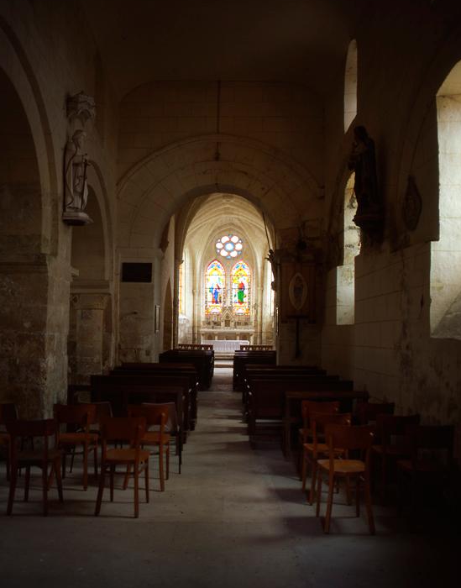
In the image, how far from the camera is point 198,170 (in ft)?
41.9

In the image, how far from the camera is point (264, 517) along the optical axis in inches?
189

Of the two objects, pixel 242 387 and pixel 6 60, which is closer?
pixel 6 60

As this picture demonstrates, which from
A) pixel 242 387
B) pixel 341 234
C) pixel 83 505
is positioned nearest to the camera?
pixel 83 505

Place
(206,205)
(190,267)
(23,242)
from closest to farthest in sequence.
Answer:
(23,242) < (206,205) < (190,267)

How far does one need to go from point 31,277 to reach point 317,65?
7.28 m

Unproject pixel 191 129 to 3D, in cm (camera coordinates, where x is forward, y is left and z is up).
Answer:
(1260, 85, 352)

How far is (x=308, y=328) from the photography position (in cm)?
1208

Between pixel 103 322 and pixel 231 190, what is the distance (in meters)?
4.12

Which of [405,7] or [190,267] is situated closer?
[405,7]

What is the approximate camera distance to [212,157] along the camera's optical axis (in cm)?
1266

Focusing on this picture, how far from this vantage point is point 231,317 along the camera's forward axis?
101 feet

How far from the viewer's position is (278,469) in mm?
6591

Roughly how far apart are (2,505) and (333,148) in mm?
8829

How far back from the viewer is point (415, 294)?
6.36 metres

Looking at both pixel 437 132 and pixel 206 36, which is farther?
pixel 206 36

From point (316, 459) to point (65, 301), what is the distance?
4.72 metres

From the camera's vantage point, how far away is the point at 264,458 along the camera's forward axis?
7.16 meters

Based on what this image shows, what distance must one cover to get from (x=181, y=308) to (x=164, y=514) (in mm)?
24557

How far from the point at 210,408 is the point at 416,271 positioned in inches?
250

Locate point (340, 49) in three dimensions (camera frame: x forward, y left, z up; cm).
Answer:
(1075, -201, 446)

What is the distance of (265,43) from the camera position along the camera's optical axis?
10916mm

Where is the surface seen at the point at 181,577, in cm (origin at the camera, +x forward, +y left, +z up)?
(353, 29, -171)
